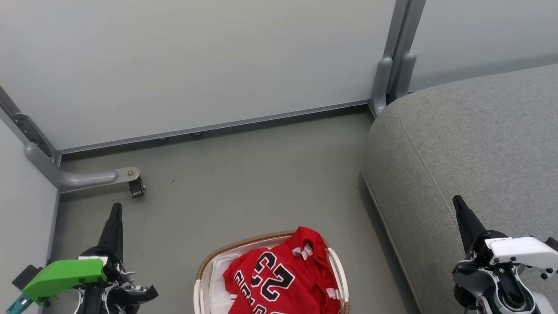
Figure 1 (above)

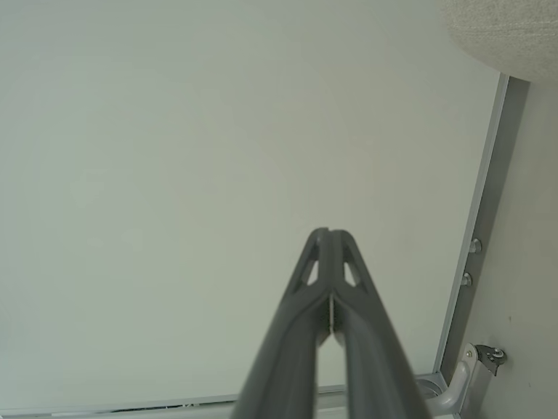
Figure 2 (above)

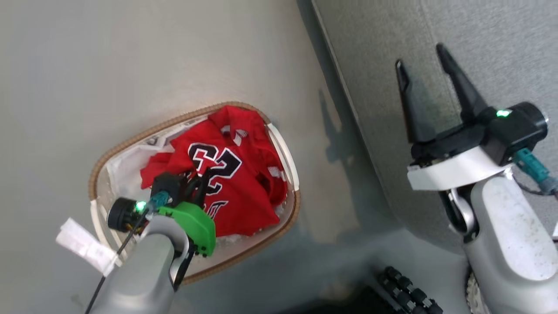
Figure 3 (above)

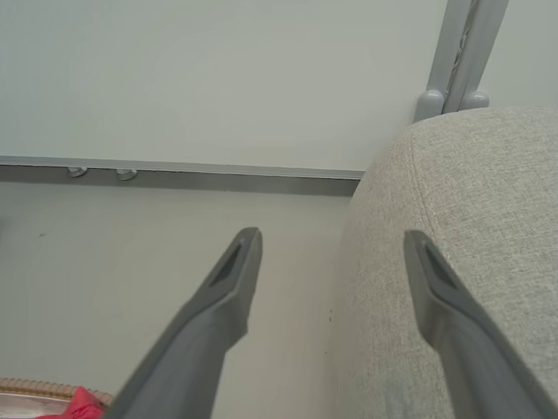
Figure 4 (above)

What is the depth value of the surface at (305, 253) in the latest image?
Approximately 636 millimeters.

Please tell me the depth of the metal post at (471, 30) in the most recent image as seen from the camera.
Roughly 480 millimeters.

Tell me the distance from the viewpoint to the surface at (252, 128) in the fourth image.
The depth is 633 millimeters.

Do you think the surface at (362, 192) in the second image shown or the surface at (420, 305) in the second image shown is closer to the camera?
The closer one is the surface at (362, 192) in the second image shown.

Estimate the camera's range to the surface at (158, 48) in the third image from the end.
635 millimeters from the camera.

